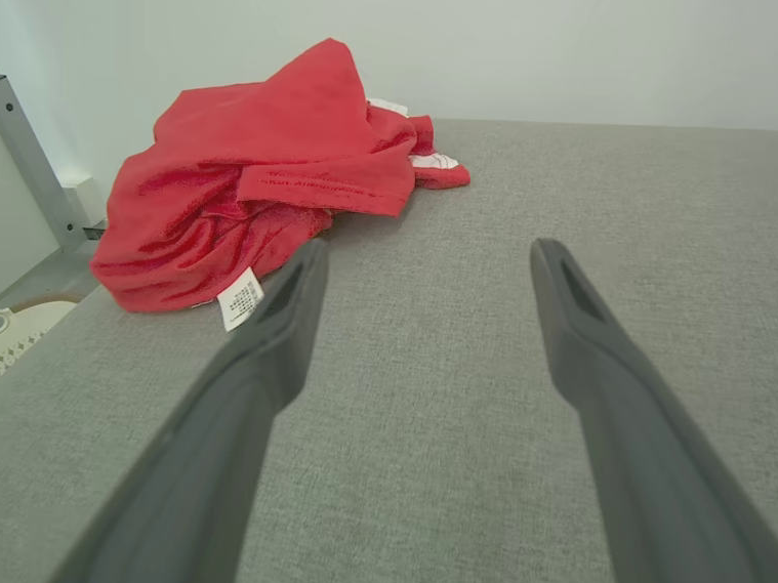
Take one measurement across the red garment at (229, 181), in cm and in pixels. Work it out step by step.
Actual size: about 21.2 cm
Edge pixels: (101, 239), (388, 110)
Size in the image = sqrt((388 - 101)^2 + (239 - 110)^2) = 315 px
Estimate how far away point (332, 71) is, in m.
0.37
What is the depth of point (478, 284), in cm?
28.6
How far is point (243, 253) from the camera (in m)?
0.30
